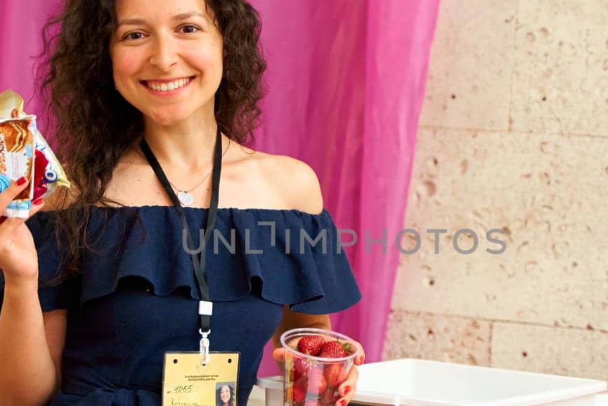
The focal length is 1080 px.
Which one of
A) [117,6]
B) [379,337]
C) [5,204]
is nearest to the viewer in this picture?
[5,204]

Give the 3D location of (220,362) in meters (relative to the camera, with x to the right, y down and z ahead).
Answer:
(-0.11, 0.22, 1.47)

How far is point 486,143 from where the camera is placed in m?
2.12

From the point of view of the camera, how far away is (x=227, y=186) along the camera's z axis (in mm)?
1612

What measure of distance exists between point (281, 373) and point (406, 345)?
1.91ft

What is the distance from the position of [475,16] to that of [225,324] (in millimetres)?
933

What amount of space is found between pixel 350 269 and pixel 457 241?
471 millimetres

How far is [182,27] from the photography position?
155 cm

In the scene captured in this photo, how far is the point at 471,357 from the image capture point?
84.1 inches

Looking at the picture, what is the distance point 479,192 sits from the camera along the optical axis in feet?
6.97

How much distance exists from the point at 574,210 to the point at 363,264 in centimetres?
42

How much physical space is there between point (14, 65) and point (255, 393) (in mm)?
818

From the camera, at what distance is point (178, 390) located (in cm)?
145

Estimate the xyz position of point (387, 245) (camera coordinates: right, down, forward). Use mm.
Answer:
(158, 80, 2033)

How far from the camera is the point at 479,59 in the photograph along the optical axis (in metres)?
2.13

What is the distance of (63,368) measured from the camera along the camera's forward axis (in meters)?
1.57

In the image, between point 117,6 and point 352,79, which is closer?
point 117,6

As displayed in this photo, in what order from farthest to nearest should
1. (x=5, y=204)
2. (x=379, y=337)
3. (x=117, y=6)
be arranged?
(x=379, y=337), (x=117, y=6), (x=5, y=204)

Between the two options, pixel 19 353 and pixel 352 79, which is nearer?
pixel 19 353

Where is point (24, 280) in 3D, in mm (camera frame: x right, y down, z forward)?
(-359, 100, 1400)

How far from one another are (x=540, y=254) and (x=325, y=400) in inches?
32.4

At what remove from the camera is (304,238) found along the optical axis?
63.3 inches

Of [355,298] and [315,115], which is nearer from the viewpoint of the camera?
[355,298]
